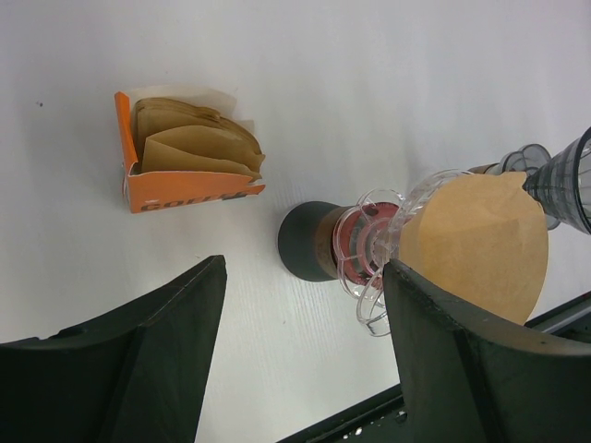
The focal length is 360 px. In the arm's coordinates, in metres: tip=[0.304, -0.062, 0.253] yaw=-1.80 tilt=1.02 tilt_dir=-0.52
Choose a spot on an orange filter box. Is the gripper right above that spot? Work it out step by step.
Orange filter box: at (159, 189)
Where the gripper would land: (209, 259)
Error right in the image ≈ -0.052 m
Error up in the image ≈ 0.052 m
Image right, in the arm's axes = (cos(yaw), sin(yaw)) = (cos(-1.80), sin(-1.80)) = (-0.227, -0.974)
Image up, in the arm's axes = (-sin(yaw), cos(yaw)) = (0.974, -0.227)
Move = error right × image right + error up × image up = -0.052 × (-0.227, -0.974) + 0.052 × (0.974, -0.227) = (0.062, 0.039) m
New position = tip + move = (0.304, -0.062) + (0.062, 0.039) = (0.366, -0.023) m
Distance to move = √(0.062² + 0.039²) = 0.073 m
Lined up (within 0.02 m)? 0.073 ≥ 0.02, so no
